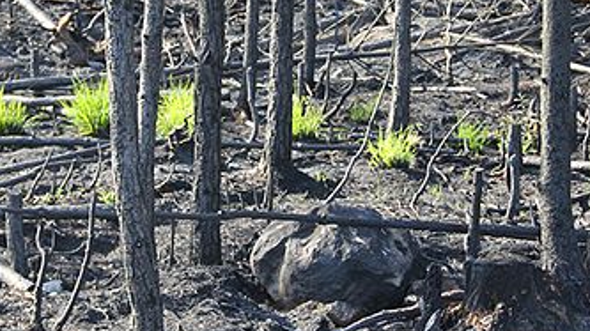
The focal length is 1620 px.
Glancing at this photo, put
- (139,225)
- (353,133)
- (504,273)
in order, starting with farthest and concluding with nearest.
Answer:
(353,133) > (504,273) > (139,225)

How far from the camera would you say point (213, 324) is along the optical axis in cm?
850

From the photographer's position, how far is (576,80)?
14983 mm

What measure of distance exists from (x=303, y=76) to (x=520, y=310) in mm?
6465

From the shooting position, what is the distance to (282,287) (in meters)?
8.88

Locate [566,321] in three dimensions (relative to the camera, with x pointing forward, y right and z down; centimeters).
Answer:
(767, 128, 73)

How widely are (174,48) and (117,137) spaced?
35.3 ft

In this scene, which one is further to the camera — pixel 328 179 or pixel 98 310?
pixel 328 179

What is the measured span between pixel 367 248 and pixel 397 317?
61 cm

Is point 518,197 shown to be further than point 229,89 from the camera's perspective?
No

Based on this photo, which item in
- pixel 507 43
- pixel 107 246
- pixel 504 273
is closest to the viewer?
pixel 504 273

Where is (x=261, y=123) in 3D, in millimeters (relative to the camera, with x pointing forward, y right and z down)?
(13033, -270, -342)

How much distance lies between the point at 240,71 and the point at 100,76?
122 cm

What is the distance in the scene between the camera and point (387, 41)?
52.8 feet

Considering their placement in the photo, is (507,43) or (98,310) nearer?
(98,310)

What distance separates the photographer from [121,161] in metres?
5.39

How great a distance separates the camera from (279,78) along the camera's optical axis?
10.5 m

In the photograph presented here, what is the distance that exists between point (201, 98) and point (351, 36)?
24.7 feet

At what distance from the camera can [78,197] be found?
1088 centimetres

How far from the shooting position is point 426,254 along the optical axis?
30.8 feet

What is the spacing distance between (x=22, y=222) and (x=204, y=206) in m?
1.17

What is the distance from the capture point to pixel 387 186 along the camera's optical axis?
11.3 metres

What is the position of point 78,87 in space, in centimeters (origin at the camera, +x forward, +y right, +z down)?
(1300, -173, -63)
